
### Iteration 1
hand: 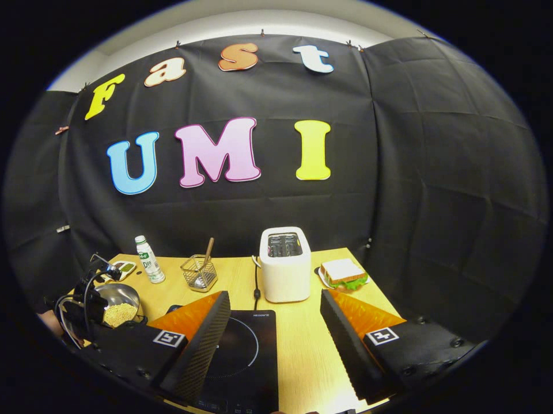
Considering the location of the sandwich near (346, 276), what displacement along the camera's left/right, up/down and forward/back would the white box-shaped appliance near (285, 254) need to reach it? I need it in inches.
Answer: 6.6 inches to the right, 3.2 inches down, 0.1 inches forward

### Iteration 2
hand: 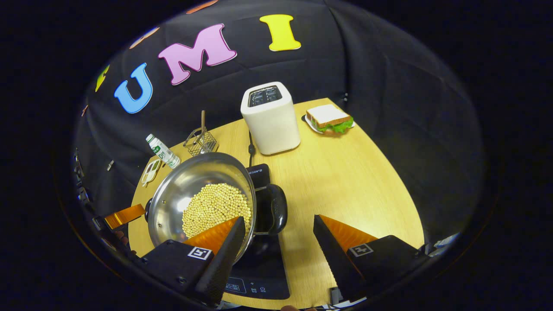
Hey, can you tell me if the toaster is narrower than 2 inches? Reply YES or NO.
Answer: NO
